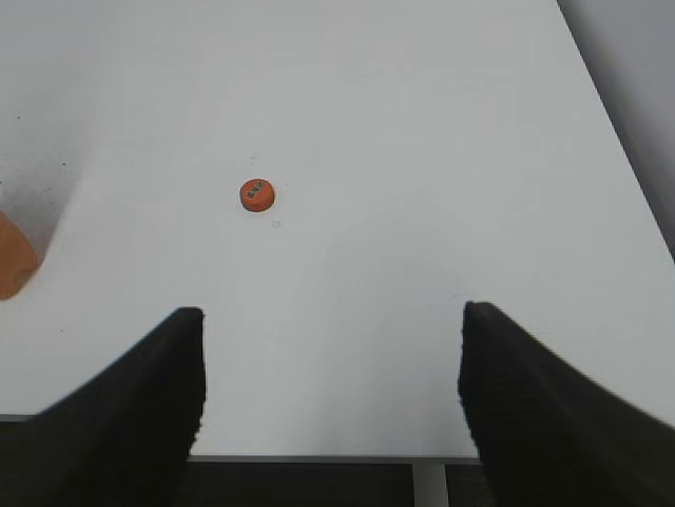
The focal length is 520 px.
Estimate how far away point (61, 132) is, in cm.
49.4
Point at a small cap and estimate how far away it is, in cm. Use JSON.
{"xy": [256, 194], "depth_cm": 42.9}
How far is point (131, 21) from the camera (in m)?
0.597
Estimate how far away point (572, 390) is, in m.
0.082
